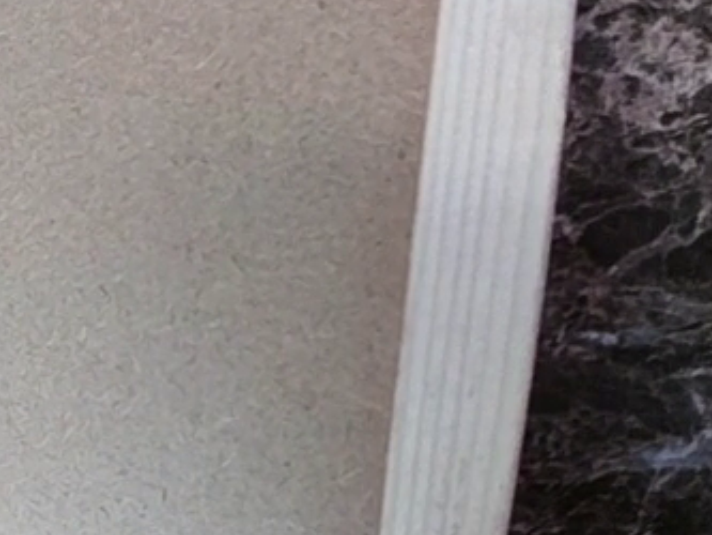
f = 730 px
[INFO] camera range to the surface at <343, 84>: 9 cm
[INFO] the surface at <338, 317> depth value: 10 cm
[INFO] 3D dist the surface at <338, 317> to the surface at <343, 84>: 3 cm
[INFO] the surface at <704, 165> depth from viewpoint: 9 cm
[INFO] the surface at <330, 161> depth from viewpoint: 10 cm
[INFO] the surface at <480, 24> depth (from camera): 8 cm
